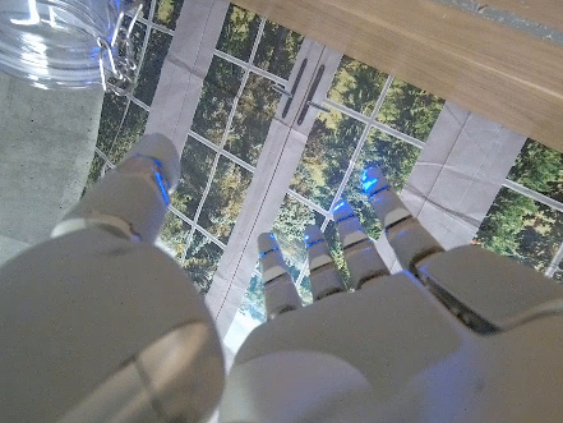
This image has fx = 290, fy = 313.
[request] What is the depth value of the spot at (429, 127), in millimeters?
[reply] 527 mm
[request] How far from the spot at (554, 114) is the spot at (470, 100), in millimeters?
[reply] 128 mm
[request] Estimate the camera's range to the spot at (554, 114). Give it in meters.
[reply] 0.346 m
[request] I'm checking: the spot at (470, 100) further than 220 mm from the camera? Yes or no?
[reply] Yes
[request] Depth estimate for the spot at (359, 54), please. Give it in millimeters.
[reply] 566 mm
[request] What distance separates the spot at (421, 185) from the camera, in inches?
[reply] 20.8 in
